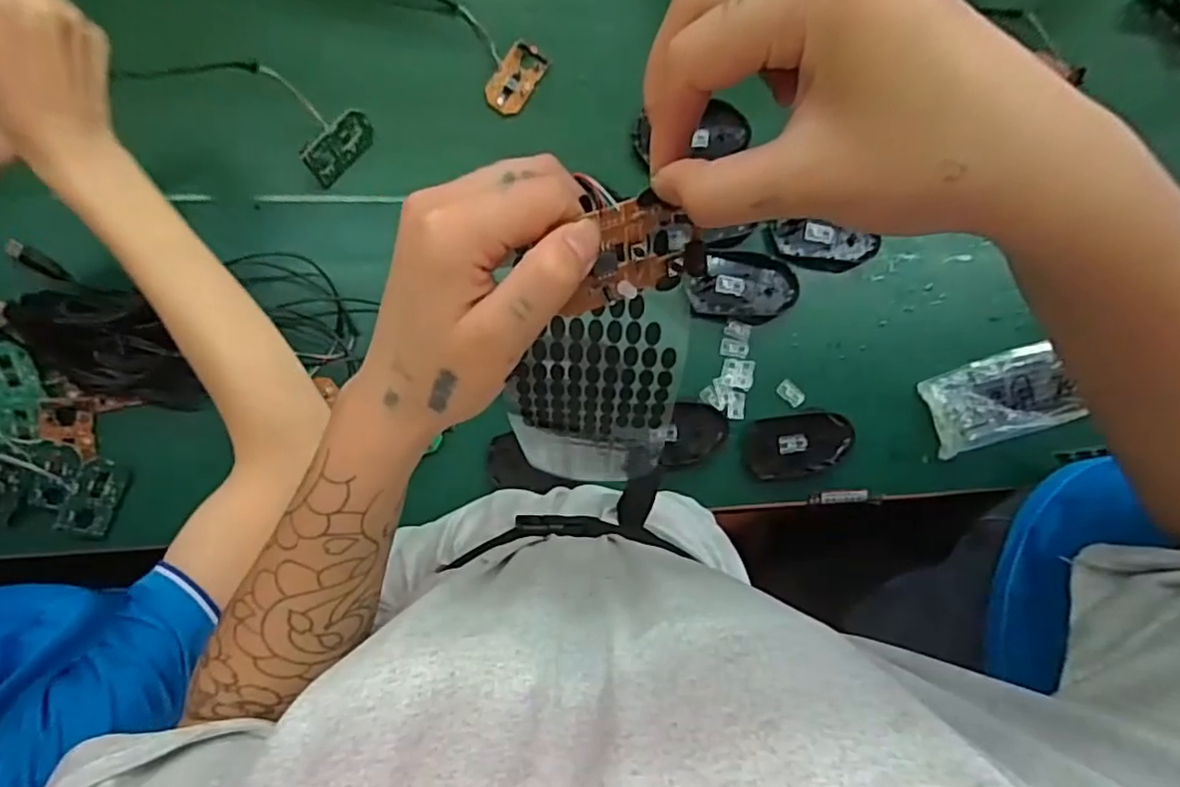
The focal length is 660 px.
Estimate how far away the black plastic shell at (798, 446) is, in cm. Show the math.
Edges: (741, 455), (855, 437)
Real size ~ 11.7 cm
Size in pixels = sqrt((855 - 741)**2 + (455 - 437)**2) = 115 px
Depth = focal length * real size / size in pixels = 660 * 11.7 / 115 = 67.1 cm
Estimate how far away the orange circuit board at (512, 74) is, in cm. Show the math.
Edges: (536, 46), (494, 112)
Real size ~ 7.3 cm
Size in pixels = sqrt((536 - 494)**2 + (112 - 46)**2) = 78 px
Depth = focal length * real size / size in pixels = 660 * 7.3 / 78 = 61.8 cm
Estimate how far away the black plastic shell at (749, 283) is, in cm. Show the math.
Edges: (685, 284), (799, 296)
Real size ~ 11.2 cm
Size in pixels = sqrt((799 - 685)**2 + (296 - 284)**2) = 115 px
Depth = focal length * real size / size in pixels = 660 * 11.2 / 115 = 64.3 cm
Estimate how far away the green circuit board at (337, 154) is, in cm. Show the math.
Edges: (310, 173), (368, 119)
Real size ~ 7.0 cm
Size in pixels = sqrt((368 - 310)**2 + (173 - 119)**2) = 79 px
Depth = focal length * real size / size in pixels = 660 * 7.0 / 79 = 58.5 cm
